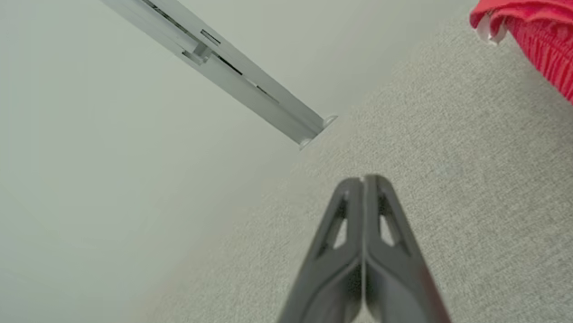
How far from the camera would you say pixel x=61, y=202 is? Tell me briefly. It's about 977mm away.
Give me the range from the camera to pixel x=489, y=61. Tell me briefly. 288mm, roughly.
What's the 3D distance pixel x=165, y=242 to pixel x=423, y=290? Tell me briefly. They're about 1009mm apart.
Pixel x=183, y=109 closer than pixel x=423, y=290? (Y/N) N
how far away is pixel x=165, y=242 from the camera in this shot
Tell me briefly. 1025mm.
Pixel x=61, y=202 and pixel x=489, y=61: distance? Tell me briefly. About 924mm apart.
Is pixel x=416, y=26 less than 300mm from the camera? (Y/N) N
What's the distance from my viewpoint to pixel x=358, y=150? Tell me briefly. Its depth is about 368mm.
